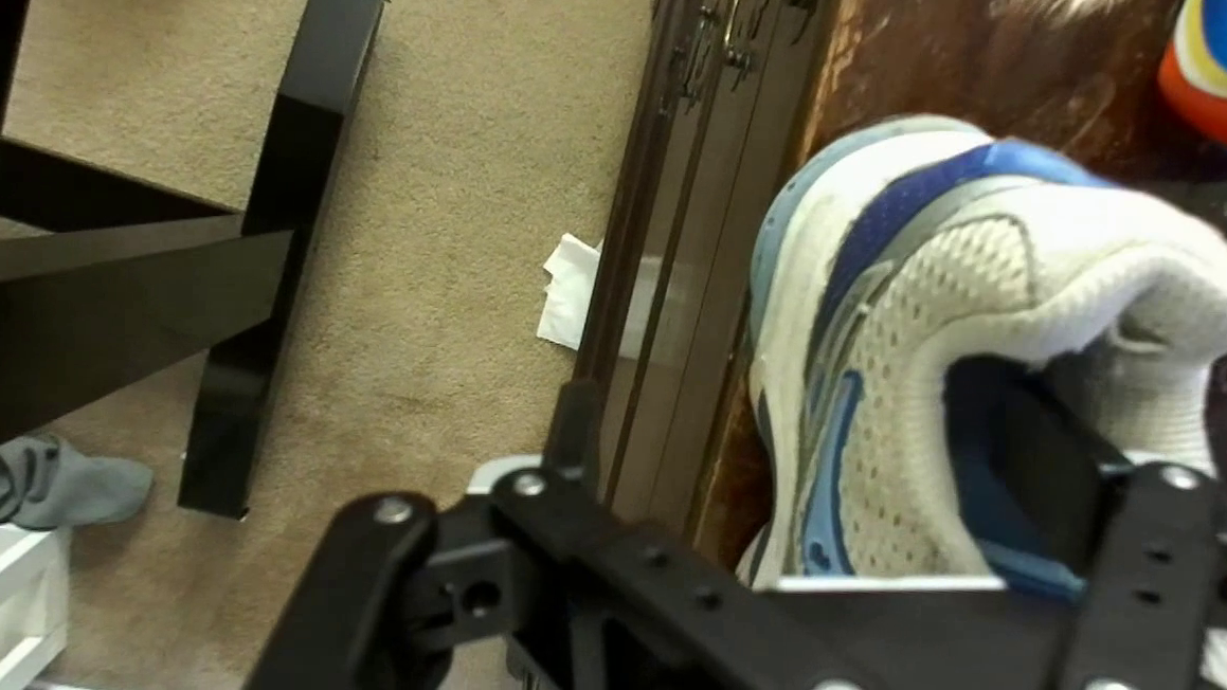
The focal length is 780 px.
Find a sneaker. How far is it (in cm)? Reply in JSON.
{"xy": [949, 249], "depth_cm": 15.0}
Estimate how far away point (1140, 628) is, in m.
0.081
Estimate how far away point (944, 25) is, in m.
0.244
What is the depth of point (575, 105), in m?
0.940
